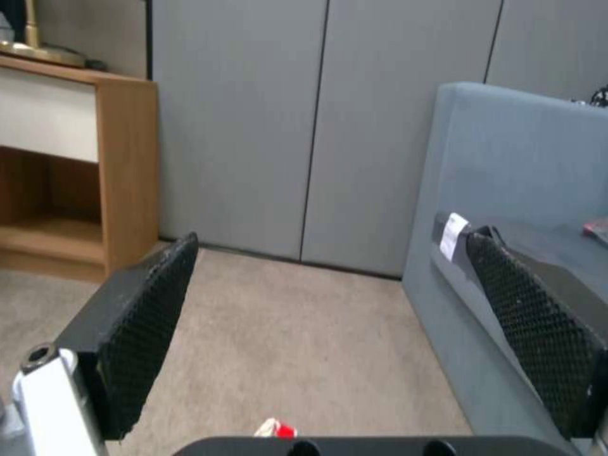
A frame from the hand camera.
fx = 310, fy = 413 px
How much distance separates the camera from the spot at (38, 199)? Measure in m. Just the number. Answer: 1.073
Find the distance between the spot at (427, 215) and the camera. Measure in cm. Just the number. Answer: 102.8
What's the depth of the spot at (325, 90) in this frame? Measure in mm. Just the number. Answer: 1102
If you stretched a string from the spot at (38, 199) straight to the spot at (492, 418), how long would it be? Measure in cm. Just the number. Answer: 144.0
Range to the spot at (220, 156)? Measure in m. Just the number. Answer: 1.174
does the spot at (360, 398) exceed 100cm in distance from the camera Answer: No.
